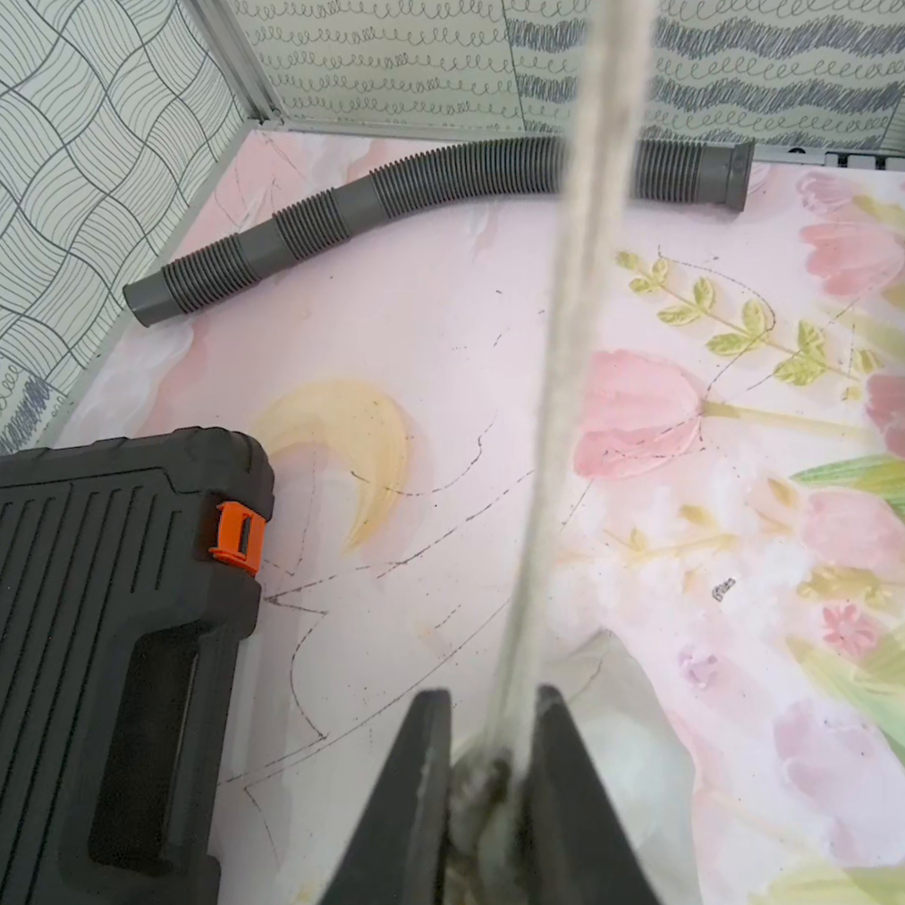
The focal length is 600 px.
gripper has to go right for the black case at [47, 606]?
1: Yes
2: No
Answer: 2: No
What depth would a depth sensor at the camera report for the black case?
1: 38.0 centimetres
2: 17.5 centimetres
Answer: 1: 38.0 centimetres
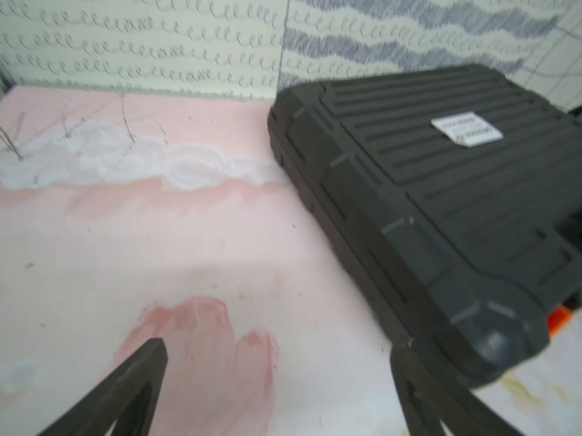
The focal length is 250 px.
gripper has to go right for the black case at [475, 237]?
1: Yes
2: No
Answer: 1: Yes
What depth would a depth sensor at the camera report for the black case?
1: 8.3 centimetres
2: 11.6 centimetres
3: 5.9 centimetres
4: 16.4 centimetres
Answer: 4: 16.4 centimetres
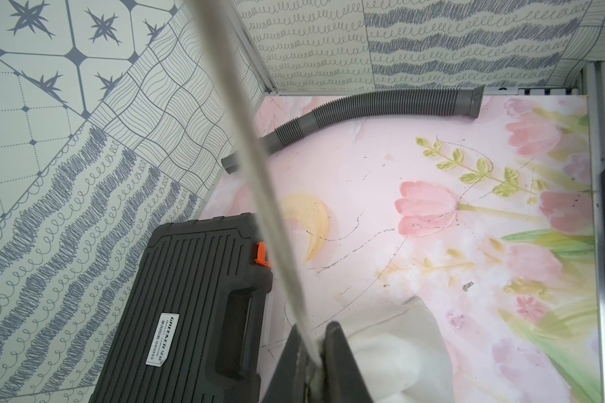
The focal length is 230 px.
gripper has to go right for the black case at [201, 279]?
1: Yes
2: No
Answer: 2: No
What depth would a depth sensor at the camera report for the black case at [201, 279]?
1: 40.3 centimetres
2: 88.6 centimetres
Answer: 1: 40.3 centimetres
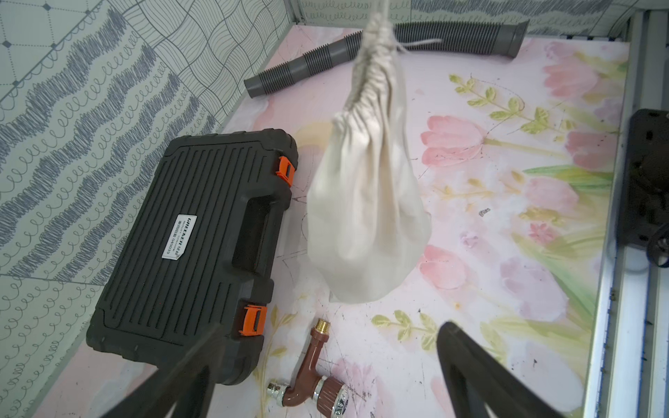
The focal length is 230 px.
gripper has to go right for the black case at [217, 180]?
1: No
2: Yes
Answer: 1: No
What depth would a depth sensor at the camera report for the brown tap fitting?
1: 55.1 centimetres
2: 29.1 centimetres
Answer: 2: 29.1 centimetres
